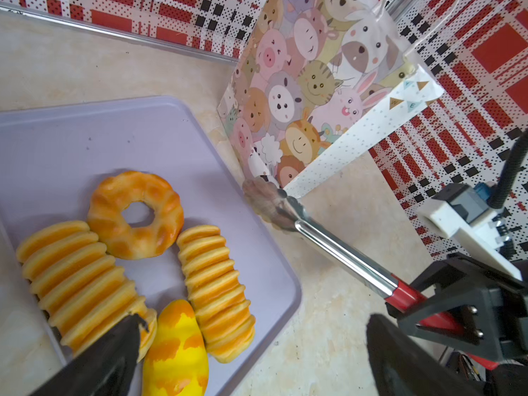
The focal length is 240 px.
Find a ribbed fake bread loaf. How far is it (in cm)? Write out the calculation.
Pixel: (219, 302)
Edge pixels: (190, 302), (240, 284)
Span in pixels = √((240 - 190)² + (302 - 284)²) = 53 px
Actual span ≈ 5.9 cm
Distance from the camera = focal length × actual span / span in pixels = 240 × 5.9 / 53 = 26.7 cm
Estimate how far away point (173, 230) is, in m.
0.29
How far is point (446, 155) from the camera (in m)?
0.63
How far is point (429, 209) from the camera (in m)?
0.24
